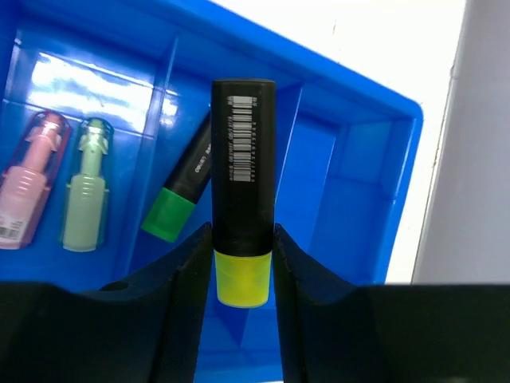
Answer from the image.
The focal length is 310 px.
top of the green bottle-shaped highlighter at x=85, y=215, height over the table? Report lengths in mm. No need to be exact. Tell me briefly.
Its top is 20 millimeters up.
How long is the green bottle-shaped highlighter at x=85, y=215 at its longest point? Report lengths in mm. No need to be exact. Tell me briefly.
I'd guess 85 millimeters.
